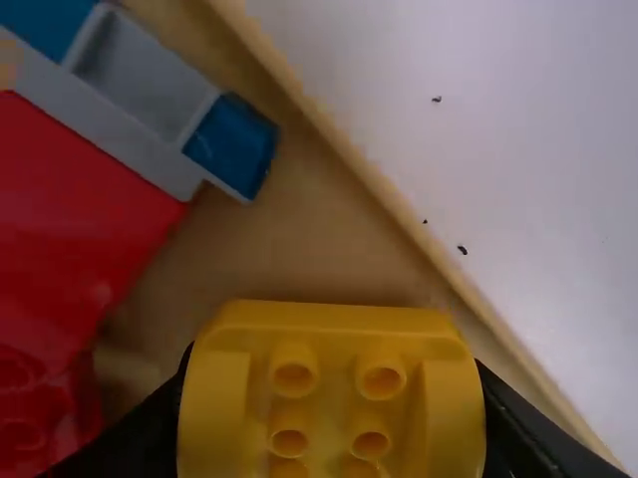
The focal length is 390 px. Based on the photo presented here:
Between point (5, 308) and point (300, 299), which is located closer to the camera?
point (5, 308)

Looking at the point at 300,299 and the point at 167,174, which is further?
the point at 300,299

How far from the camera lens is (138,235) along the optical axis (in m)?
0.07

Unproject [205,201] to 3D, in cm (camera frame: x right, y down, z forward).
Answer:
(-2.8, -0.9, 8.8)

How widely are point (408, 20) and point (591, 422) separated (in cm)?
13.0

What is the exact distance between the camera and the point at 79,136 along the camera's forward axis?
6.7 cm

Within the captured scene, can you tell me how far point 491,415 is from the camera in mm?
68

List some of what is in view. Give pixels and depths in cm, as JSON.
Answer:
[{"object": "yellow block", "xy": [331, 398], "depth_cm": 7.3}]

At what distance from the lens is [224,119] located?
0.07 meters

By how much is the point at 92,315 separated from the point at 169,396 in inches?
0.90

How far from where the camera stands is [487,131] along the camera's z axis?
84mm

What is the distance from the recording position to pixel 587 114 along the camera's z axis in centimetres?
8.3

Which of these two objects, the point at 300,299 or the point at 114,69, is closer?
the point at 114,69

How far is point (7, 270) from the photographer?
6.9 cm

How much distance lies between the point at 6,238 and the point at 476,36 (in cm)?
9.5

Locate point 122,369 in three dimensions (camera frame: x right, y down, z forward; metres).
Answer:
(-0.057, 0.035, 0.106)

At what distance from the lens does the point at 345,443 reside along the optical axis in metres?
0.07

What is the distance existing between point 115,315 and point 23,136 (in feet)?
0.17
